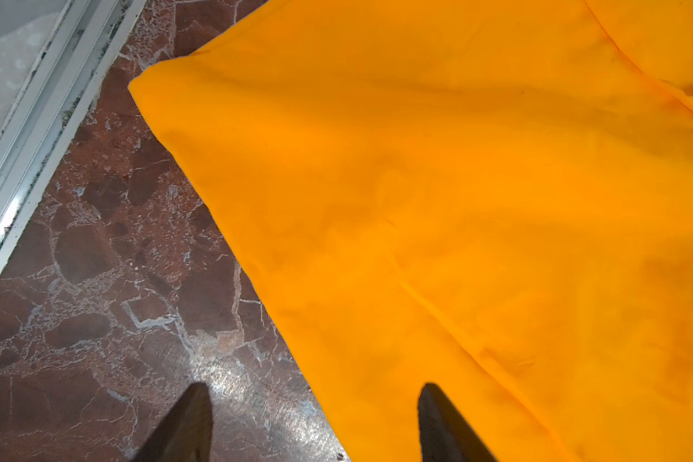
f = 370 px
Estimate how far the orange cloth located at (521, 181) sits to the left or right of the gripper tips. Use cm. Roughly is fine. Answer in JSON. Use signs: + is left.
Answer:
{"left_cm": -11}
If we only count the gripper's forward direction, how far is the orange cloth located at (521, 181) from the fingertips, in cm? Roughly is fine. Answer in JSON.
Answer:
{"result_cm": 12}
